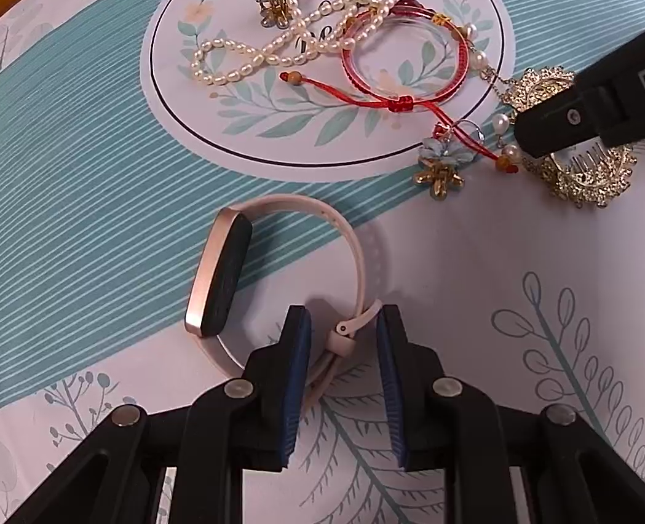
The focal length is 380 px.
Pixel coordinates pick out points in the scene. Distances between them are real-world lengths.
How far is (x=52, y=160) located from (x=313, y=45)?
0.485ft

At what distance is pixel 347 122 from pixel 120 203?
10.6 cm

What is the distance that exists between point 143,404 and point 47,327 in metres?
0.061

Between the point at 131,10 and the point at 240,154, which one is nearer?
the point at 240,154

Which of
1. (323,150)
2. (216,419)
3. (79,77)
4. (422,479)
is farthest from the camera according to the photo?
(79,77)

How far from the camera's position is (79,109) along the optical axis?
16.1cm

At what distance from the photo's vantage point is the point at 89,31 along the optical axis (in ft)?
0.575

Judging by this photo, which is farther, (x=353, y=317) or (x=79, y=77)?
(x=79, y=77)

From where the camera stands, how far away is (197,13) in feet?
0.552

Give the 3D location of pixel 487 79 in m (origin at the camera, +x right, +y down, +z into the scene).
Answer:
(0.076, -0.083, 0.148)

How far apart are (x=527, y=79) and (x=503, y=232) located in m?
0.078

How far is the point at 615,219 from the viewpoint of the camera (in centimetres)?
13.1

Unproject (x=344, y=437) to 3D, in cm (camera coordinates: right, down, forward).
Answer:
(0.7, 6.3, 12.5)

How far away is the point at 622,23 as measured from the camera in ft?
0.500

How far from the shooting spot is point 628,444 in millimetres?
111

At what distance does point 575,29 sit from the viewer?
15.2 cm

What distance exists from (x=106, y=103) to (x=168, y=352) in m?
0.129

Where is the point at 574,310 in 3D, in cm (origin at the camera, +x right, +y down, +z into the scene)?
(10.0, 2.3, 12.6)

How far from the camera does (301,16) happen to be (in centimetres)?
15.7

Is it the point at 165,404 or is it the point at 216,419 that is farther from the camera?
the point at 165,404

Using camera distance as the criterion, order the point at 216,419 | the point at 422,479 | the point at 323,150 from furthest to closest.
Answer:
1. the point at 323,150
2. the point at 422,479
3. the point at 216,419

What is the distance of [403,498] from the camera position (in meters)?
0.118

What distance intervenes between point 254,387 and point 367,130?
0.110 metres
